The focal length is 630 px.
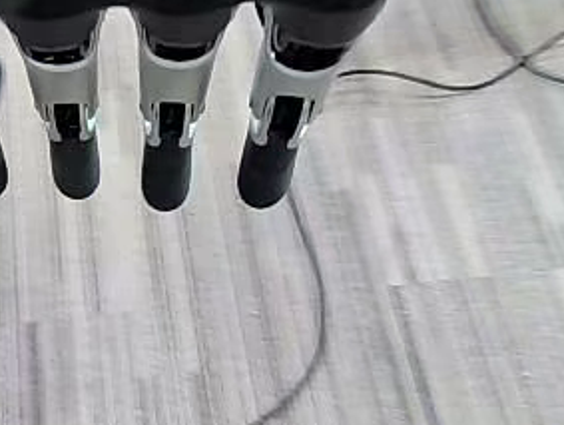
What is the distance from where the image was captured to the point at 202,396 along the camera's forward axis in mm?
654

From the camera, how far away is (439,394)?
2.303 feet

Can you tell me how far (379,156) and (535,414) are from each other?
340mm

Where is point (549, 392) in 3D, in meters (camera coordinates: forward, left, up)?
(0.724, -0.272, -0.191)

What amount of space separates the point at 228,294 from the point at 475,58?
454mm

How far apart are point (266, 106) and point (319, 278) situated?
1.974 feet

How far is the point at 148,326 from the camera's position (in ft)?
2.250

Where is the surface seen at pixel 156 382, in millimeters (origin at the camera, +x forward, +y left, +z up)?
(653, 129, -179)

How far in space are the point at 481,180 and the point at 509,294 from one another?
147 mm

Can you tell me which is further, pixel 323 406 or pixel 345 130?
pixel 345 130

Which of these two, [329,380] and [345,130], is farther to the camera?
[345,130]

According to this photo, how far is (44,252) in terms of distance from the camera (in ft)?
2.332

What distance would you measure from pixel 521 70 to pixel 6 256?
68.2 centimetres

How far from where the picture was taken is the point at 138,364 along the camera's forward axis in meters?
0.660

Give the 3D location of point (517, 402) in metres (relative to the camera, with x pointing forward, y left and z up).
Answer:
(0.713, -0.240, -0.200)

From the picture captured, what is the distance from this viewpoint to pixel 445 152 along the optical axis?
864 millimetres

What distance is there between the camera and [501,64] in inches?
37.08

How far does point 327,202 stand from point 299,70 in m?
0.671

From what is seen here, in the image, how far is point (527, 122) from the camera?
2.959ft

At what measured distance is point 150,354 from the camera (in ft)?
2.193
